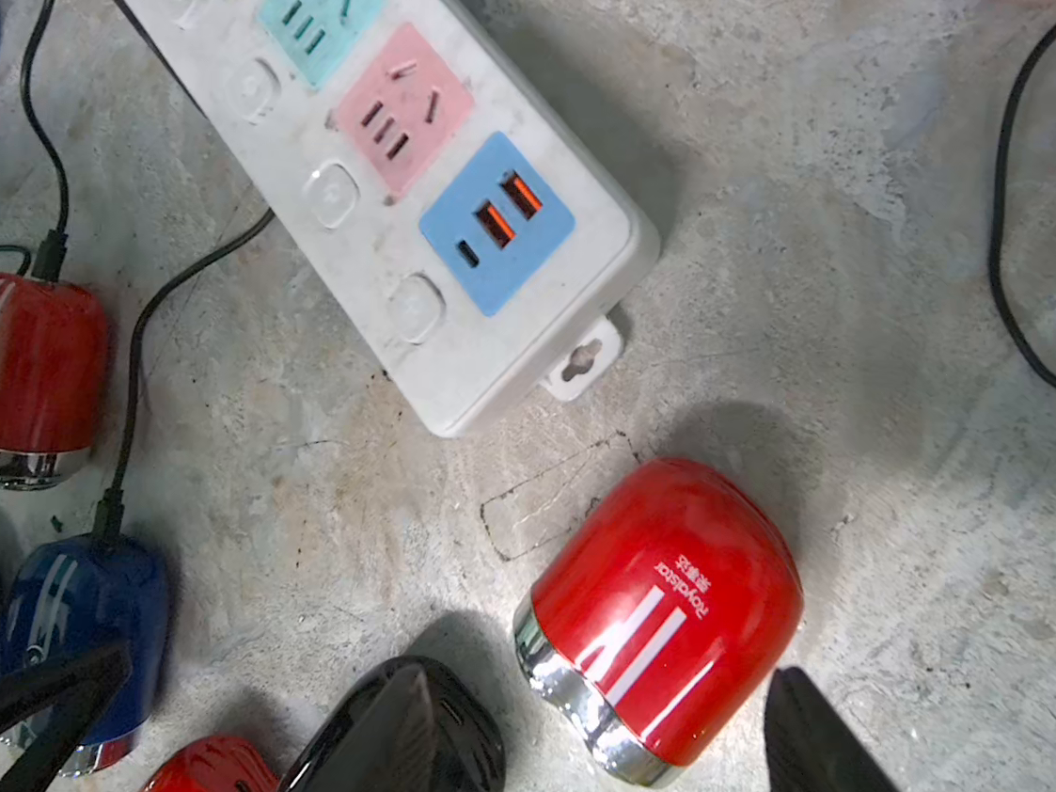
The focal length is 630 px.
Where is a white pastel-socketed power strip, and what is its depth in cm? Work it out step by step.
Location: (372, 110)
Edge pixels: (264, 196), (470, 16)
Apparent span = √((470 − 264)² + (196 − 16)²) = 274 px
True span ≈ 7.8 cm
Distance from the camera = focal length × true span / apparent span = 630 × 7.8 / 274 = 17.9 cm
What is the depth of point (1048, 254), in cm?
15.8
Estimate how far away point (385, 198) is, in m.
0.177
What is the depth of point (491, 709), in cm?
19.7
